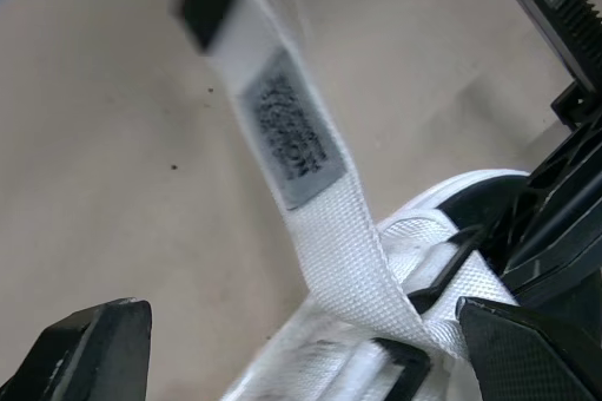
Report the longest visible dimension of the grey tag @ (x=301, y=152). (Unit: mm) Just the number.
39
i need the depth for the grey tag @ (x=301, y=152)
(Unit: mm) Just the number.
132
